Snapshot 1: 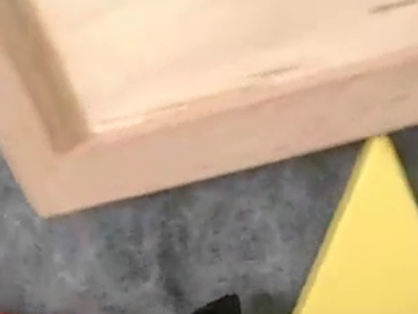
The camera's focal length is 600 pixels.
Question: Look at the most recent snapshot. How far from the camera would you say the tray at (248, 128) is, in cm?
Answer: 10.1

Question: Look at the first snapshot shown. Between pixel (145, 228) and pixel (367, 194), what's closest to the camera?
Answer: pixel (367, 194)

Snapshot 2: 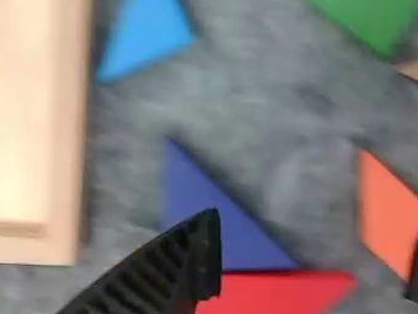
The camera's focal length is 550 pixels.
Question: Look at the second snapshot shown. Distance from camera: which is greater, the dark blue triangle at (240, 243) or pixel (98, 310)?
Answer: dark blue triangle at (240, 243)

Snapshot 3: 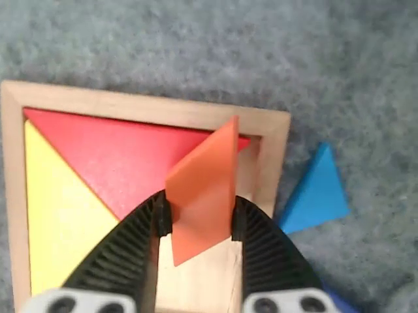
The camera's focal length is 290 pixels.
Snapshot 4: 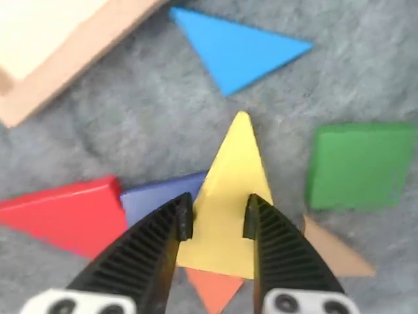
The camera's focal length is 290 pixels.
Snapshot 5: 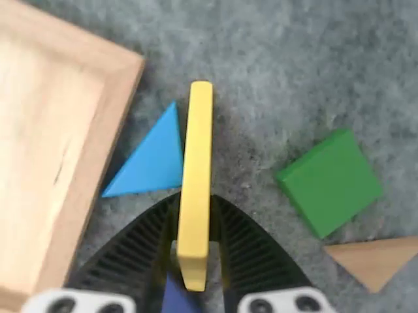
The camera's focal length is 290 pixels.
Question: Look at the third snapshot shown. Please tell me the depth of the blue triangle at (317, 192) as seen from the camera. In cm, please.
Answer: 13.5

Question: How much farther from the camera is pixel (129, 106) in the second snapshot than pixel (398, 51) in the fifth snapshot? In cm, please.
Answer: 7.1

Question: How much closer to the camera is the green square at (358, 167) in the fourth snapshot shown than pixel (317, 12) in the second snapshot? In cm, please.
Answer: 7.3

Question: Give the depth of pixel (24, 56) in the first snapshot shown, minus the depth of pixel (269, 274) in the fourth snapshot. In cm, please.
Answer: 2.1

